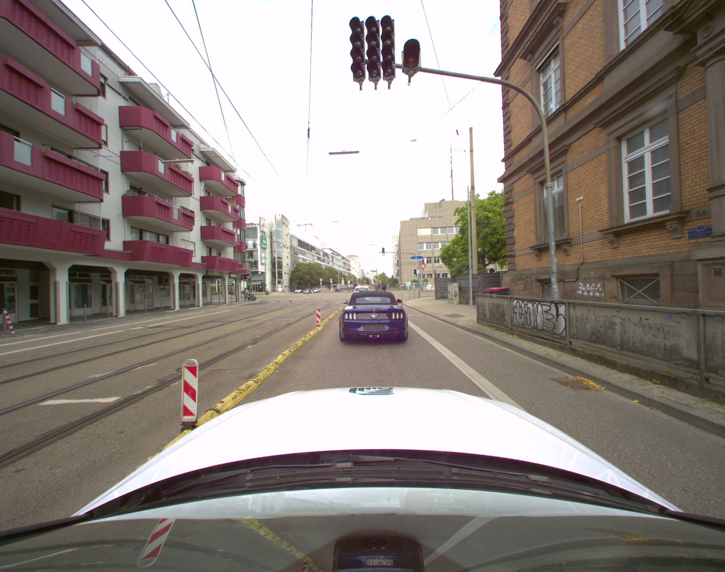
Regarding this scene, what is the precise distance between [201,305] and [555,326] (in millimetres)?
27199

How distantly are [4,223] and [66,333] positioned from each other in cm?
453

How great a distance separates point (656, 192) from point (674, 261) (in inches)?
72.0

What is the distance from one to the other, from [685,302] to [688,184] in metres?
2.41

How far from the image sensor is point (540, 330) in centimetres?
619

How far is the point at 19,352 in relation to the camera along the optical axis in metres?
7.51

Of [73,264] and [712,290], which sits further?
[73,264]

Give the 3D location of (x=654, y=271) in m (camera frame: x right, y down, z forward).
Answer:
(6.46, -0.29, 6.10)

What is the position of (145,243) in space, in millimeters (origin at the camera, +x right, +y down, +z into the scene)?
(-13797, -2531, 16868)

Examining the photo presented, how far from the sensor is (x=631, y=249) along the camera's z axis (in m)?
6.86

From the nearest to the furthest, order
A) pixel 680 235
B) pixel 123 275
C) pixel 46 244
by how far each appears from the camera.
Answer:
pixel 680 235 < pixel 46 244 < pixel 123 275

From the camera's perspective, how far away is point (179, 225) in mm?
19633

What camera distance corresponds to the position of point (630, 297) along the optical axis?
22.3 feet

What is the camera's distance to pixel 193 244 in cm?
2415

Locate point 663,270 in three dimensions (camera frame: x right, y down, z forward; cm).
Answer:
(645, -30, 592)

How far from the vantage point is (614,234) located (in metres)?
7.22

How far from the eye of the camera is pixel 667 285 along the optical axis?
19.2 feet

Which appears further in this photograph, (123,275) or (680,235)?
(123,275)

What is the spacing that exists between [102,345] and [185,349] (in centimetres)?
343

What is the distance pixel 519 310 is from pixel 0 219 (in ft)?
59.0

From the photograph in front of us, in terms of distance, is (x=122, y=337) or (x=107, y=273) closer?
(x=122, y=337)

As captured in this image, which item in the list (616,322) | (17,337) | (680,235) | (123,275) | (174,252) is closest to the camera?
(616,322)

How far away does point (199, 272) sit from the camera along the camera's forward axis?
24755mm
